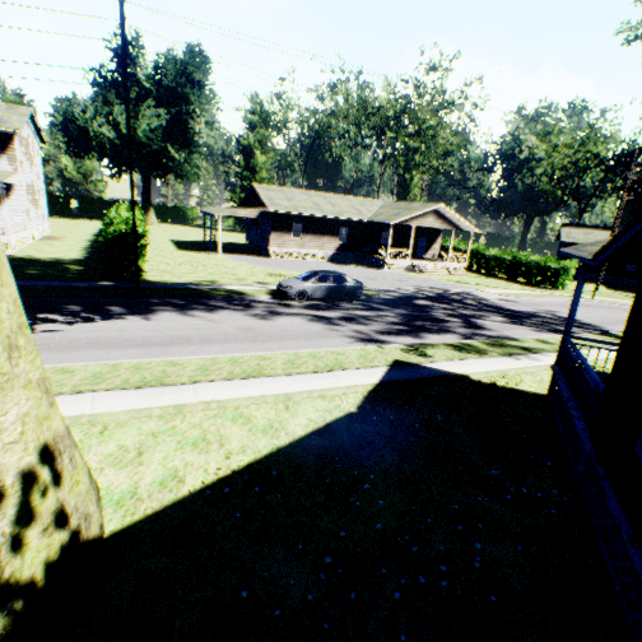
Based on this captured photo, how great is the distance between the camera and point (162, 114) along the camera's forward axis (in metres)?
58.0

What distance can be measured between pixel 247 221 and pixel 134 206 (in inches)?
1111

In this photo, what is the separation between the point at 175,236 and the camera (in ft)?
174

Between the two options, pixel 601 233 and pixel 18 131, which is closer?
pixel 18 131

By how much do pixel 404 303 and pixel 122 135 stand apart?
5622cm

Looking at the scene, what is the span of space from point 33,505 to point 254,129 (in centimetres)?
7069

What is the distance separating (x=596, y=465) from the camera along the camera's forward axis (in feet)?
22.0

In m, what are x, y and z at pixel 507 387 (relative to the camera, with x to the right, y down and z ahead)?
(6.14, 2.20, 12.76)

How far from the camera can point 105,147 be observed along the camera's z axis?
61.2 meters

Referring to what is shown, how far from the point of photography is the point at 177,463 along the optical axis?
787 centimetres

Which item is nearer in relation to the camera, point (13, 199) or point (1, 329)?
point (1, 329)

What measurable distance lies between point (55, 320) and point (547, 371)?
18.4 m

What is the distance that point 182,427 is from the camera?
9.15 metres

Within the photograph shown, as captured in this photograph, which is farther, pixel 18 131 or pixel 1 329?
pixel 18 131

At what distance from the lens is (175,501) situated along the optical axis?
6.84m

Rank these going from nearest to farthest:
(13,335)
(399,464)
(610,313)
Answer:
(13,335)
(399,464)
(610,313)

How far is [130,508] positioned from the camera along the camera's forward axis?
6622mm

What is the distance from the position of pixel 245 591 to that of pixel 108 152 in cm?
6616

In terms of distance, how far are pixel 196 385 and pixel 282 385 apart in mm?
2250

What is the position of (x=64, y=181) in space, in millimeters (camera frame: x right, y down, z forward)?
(-48494, -26271, 84332)

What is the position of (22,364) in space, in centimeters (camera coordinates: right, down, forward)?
(-324, 50, 473)

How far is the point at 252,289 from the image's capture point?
2428cm

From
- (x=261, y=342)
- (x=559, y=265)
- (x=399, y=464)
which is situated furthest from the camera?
(x=559, y=265)
